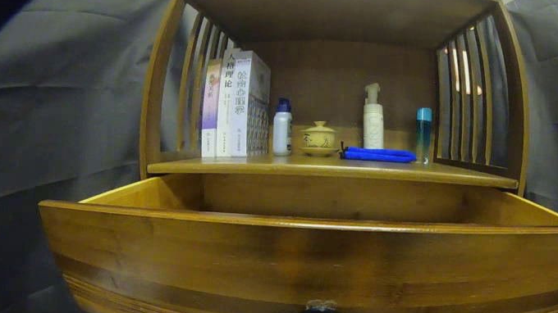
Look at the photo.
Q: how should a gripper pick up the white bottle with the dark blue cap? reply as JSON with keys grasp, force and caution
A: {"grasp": "close around the white body from the front, below the cap", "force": "light to moderate", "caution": "keep it upright and don't bump the books or the things beside it"}
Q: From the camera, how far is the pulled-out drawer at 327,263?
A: 13.5 cm.
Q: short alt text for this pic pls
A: Wooden shelf with books and bottles above an open drawer
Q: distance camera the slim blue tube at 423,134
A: 53.2 cm.
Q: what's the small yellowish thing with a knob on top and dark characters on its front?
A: a lidded pot
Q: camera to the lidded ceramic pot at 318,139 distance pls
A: 54.3 cm.
